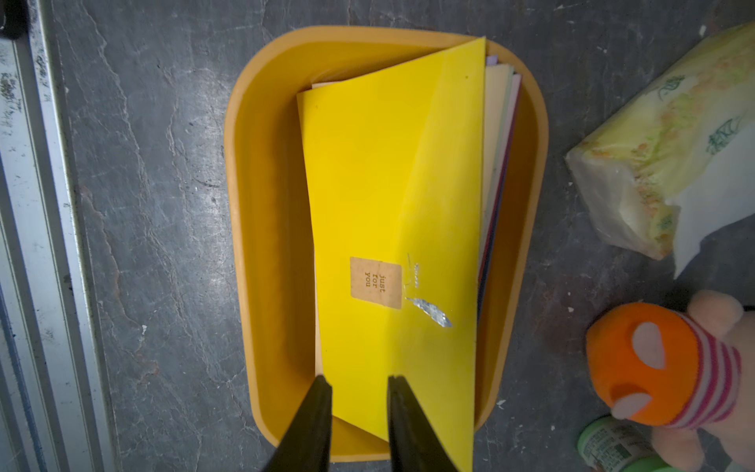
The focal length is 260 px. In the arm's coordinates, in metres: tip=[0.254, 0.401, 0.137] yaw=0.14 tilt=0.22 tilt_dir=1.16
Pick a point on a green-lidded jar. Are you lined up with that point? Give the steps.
Green-lidded jar: pixel (612, 446)
Going straight down, the gripper lands at: (352, 283)
Offset right in the picture ≈ 0.262 m
Offset up in the picture ≈ -0.186 m
Picture right, in the arm's axes = (cos(yaw), sin(yaw)) = (cos(0.14), sin(0.14)) = (0.990, 0.140)
Picture up, in the arm's axes = (-sin(yaw), cos(yaw)) = (-0.140, 0.990)
Move = offset right · picture right + offset up · picture up = 0.262 · (0.990, 0.140) + (-0.186) · (-0.140, 0.990) = (0.285, -0.147) m
Goal = tip + move = (0.254, 0.401) + (0.285, -0.147) = (0.539, 0.254) m
Length of the move = √(0.285² + (-0.147)²) = 0.321 m
Lined up (within 0.02 m)? 0.321 ≥ 0.02, so no
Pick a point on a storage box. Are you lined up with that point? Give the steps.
Storage box: pixel (315, 54)
Going straight down, the gripper lands at: (352, 283)
Offset right in the picture ≈ -0.017 m
Offset up in the picture ≈ 0.121 m
Picture right, in the arm's axes = (cos(yaw), sin(yaw)) = (cos(0.14), sin(0.14)) = (0.990, 0.140)
Picture up, in the arm's axes = (-sin(yaw), cos(yaw)) = (-0.140, 0.990)
Move = offset right · picture right + offset up · picture up = -0.017 · (0.990, 0.140) + 0.121 · (-0.140, 0.990) = (-0.034, 0.117) m
Goal = tip + move = (0.254, 0.401) + (-0.034, 0.117) = (0.220, 0.518) m
Length of the move = √((-0.034)² + 0.117²) = 0.122 m
Lined up (within 0.02 m)? 0.122 ≥ 0.02, so no
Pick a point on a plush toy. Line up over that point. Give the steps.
Plush toy: pixel (672, 364)
Going straight down, the gripper lands at: (352, 283)
Offset right in the picture ≈ 0.233 m
Offset up in the picture ≈ -0.061 m
Picture right, in the arm's axes = (cos(yaw), sin(yaw)) = (cos(0.14), sin(0.14)) = (0.990, 0.140)
Picture up, in the arm's axes = (-sin(yaw), cos(yaw)) = (-0.140, 0.990)
Move = offset right · picture right + offset up · picture up = 0.233 · (0.990, 0.140) + (-0.061) · (-0.140, 0.990) = (0.239, -0.028) m
Goal = tip + move = (0.254, 0.401) + (0.239, -0.028) = (0.493, 0.373) m
Length of the move = √(0.239² + (-0.028)²) = 0.241 m
Already lined up (within 0.02 m)? 0.241 ≥ 0.02, so no
